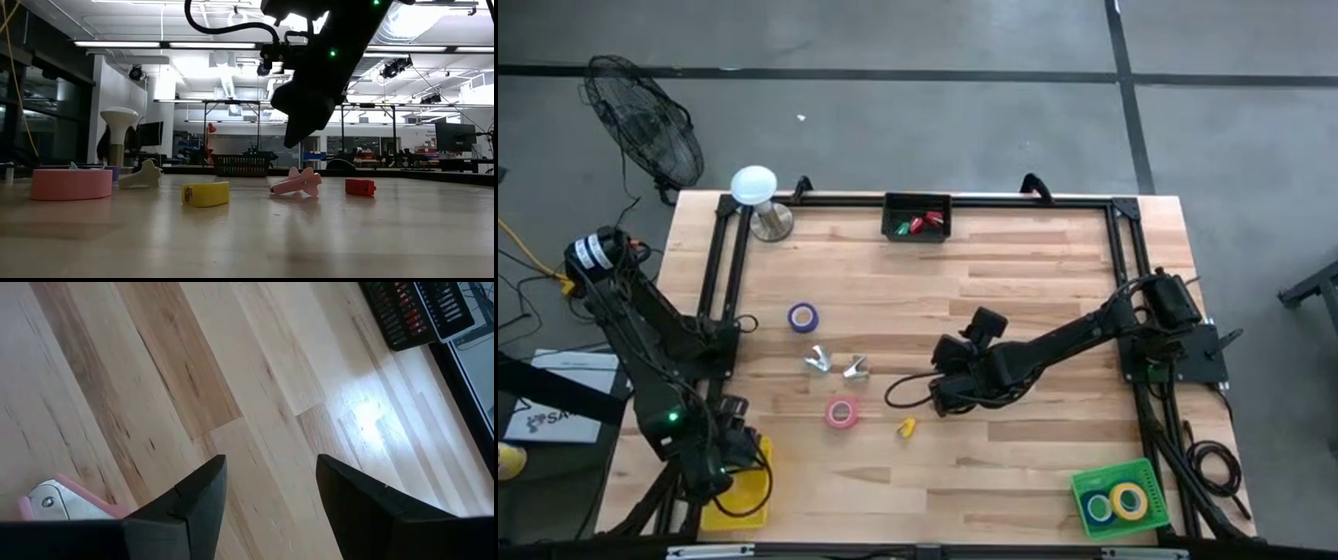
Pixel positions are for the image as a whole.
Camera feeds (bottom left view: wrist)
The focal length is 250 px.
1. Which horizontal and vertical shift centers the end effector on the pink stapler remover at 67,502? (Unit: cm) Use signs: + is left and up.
(9.8, -2.2)
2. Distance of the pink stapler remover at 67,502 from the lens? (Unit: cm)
11.8
